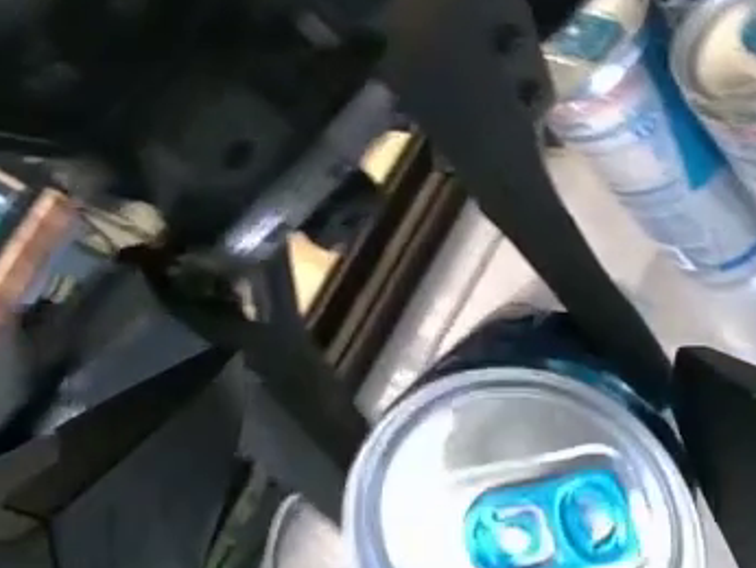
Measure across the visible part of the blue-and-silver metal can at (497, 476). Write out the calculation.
Physical size ≈ 4.8 cm
Edge pixels: (350, 476), (682, 476)
Apparent size = 682 - 350 = 332 px
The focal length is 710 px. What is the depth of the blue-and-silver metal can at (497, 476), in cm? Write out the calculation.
Depth = focal length × physical size / apparent size = 710 × 4.8 / 332 = 10.3 cm
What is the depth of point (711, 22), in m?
0.197
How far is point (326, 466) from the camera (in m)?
0.138
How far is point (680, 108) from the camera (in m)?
0.233
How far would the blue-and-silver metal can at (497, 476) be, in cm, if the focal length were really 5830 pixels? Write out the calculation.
Depth = focal length × physical size / apparent size = 5830 × 4.8 / 332 = 84.3 cm
